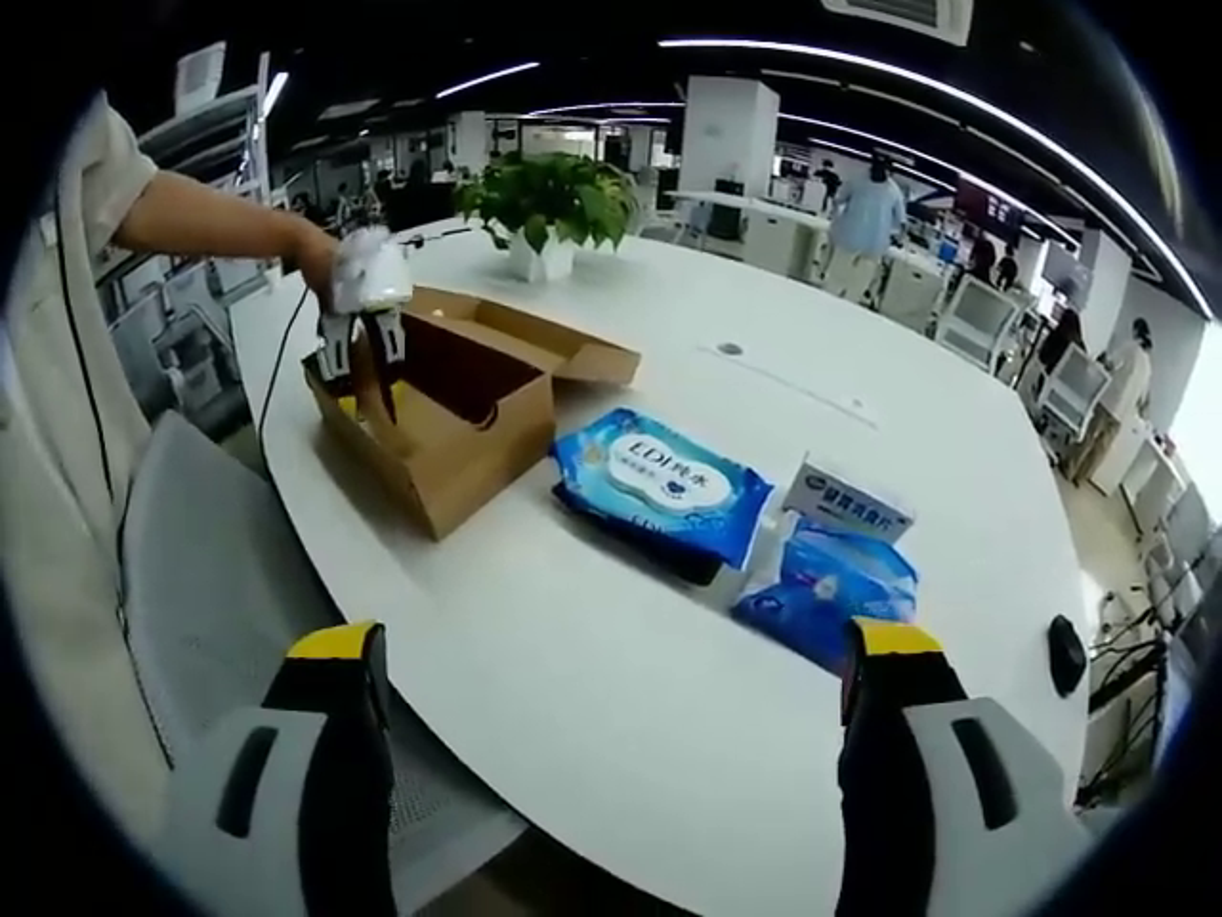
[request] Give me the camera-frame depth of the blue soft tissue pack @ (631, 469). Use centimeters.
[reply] 32.8 cm
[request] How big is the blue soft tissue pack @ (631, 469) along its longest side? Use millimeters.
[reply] 173 mm
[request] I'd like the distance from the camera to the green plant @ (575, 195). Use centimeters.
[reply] 65.4 cm
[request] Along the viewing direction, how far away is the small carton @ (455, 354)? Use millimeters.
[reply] 421 mm
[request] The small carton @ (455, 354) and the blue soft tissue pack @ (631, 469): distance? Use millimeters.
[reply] 247 mm
